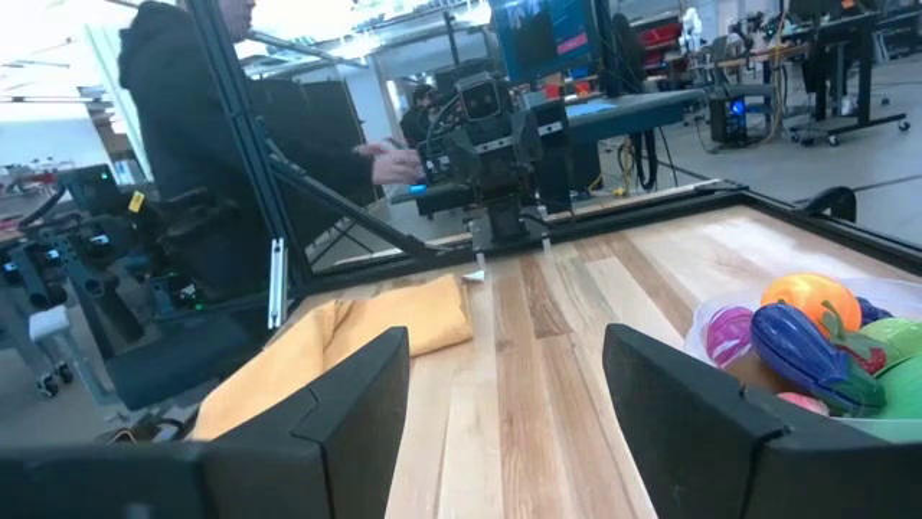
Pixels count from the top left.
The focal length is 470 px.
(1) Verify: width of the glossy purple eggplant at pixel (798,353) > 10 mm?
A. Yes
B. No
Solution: A. Yes
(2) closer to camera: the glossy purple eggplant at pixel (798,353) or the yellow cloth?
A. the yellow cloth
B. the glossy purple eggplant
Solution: B. the glossy purple eggplant
